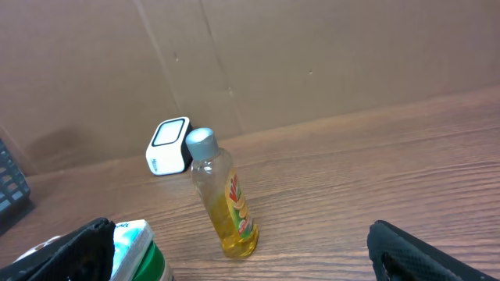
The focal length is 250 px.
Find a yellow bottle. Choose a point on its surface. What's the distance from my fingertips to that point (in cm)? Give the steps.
Where the fingertips would meet: pixel (247, 232), depth ≈ 9.5 cm
Yellow bottle: pixel (223, 204), depth ≈ 28.8 cm
Ahead = object depth − fingertip depth = 28.8 − 9.5 = 19.3 cm
Right of the fingertips ≈ -2.8 cm
Down from the fingertips ≈ 3.9 cm
Distance = √(ahead² + right² + down²) = √(19.3² + (-2.8)² + 3.9²) = 19.9 cm
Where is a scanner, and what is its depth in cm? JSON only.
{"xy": [168, 146], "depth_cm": 55.1}
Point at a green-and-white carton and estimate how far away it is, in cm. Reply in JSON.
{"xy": [137, 250], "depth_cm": 23.3}
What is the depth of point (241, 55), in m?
0.57
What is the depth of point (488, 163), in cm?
33.7
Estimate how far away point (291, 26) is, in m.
0.53
